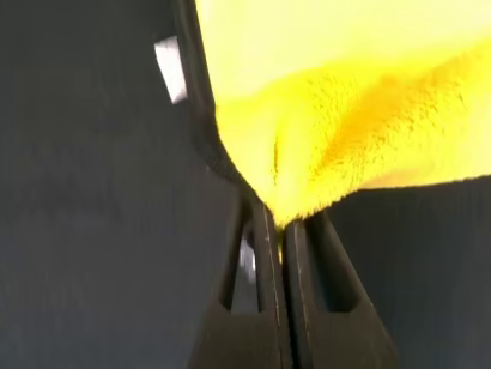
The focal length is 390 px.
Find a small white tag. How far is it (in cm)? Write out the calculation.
Location: (165, 48)
Endpoints: (165, 40), (177, 101)
Size in pixels = √((177 − 165)² + (101 − 40)²) = 62 px
Real size ≈ 3.1 cm
Distance = focal length × real size ÷ size in pixels = 390 × 3.1 ÷ 62 = 19.5 cm
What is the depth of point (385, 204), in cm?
23.5
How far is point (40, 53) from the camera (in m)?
0.20
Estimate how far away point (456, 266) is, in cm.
25.2
